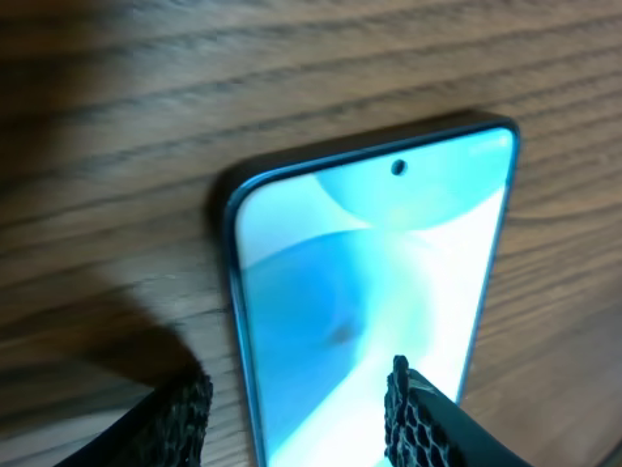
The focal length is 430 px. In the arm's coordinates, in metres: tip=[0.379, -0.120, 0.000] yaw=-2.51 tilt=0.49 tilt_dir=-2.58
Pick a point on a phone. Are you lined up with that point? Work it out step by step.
Phone: at (357, 220)
Spot straight below the gripper: (286, 371)
Error right in the image ~ 0.016 m
Error up in the image ~ 0.035 m
Image right, in the arm's axes = (cos(yaw), sin(yaw)) = (cos(-2.51), sin(-2.51)) = (-0.807, -0.590)
Image up, in the arm's axes = (-sin(yaw), cos(yaw)) = (0.590, -0.807)
Move = error right * image right + error up * image up = 0.016 * (-0.807, -0.590) + 0.035 * (0.590, -0.807) = (0.008, -0.038) m
Goal = tip + move = (0.379, -0.120) + (0.008, -0.038) = (0.387, -0.158) m
Length of the move = sqrt(0.008**2 + (-0.038)**2) = 0.039 m
Lined up (within 0.02 m)? 0.039 >= 0.02, so no
